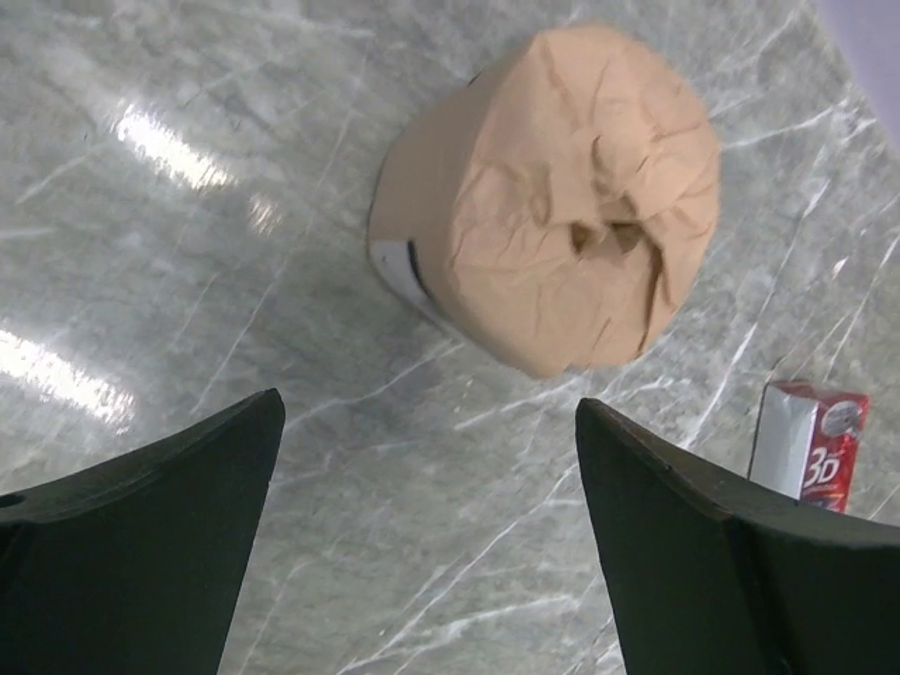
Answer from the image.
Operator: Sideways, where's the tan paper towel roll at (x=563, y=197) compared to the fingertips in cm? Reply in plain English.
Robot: From here, 3.8 cm to the right.
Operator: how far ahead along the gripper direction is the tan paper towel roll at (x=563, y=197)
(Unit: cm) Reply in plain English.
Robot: 5.2 cm from the fingertips.
